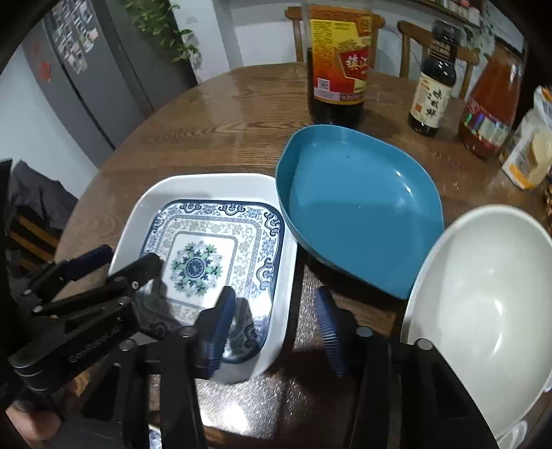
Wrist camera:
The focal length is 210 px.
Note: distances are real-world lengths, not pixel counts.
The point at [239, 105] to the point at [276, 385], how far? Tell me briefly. Straight line: 32.0 centimetres.
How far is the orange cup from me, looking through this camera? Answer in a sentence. I can't spot any orange cup.
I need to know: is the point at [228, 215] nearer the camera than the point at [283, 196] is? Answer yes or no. No
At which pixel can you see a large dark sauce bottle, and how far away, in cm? [338, 66], 13.5 centimetres
